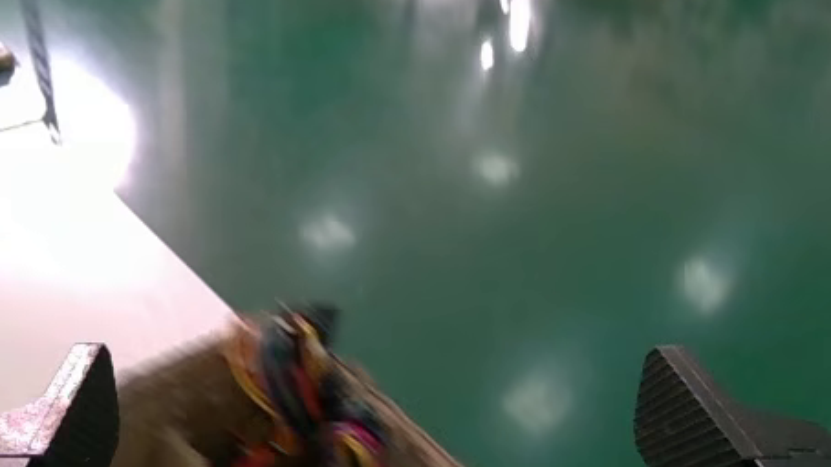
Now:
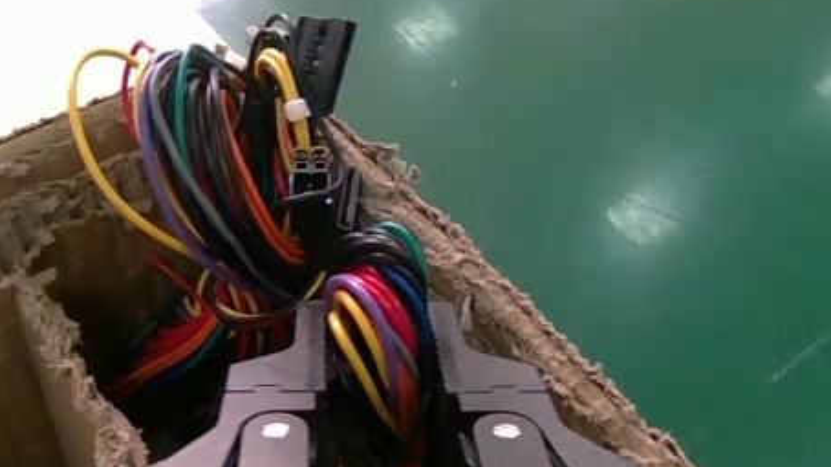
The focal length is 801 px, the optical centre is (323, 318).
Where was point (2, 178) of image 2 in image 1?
[163, 383]
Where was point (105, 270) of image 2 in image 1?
[201, 432]
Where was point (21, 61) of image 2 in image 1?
[42, 289]
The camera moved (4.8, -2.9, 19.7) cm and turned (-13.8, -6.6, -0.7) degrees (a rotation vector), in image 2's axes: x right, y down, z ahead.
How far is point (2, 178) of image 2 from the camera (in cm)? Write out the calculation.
In image 1: (163, 383)
Lens distortion: small
With the camera's turn undone = (163, 383) rotated by (13.8, 6.6, 0.7) degrees = (257, 188)
Disparity in x = 257 - 2 = 255 px
Pixels from centre = 257 - 323 = -66 px
Depth = (focal length * move right - pixels from centre * move ahead) / disparity = (801 * 4.8 - (-66) * 19.7) / 255 = (3844.8 - (-1300.2)) / 255 = 5145 / 255 = 20.2 cm
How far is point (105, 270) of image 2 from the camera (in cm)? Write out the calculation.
In image 1: (201, 432)
Lens distortion: small
With the camera's turn undone = (201, 432) rotated by (13.8, 6.6, 0.7) degrees = (295, 237)
Disparity in x = 295 - 105 = 190 px
Pixels from centre = 295 - 323 = -28 px
Depth = (focal length * move right - pixels from centre * move ahead) / disparity = (801 * 4.8 - (-28) * 19.7) / 190 = (3844.8 - (-551.6)) / 190 = 4396.4 / 190 = 23.1 cm
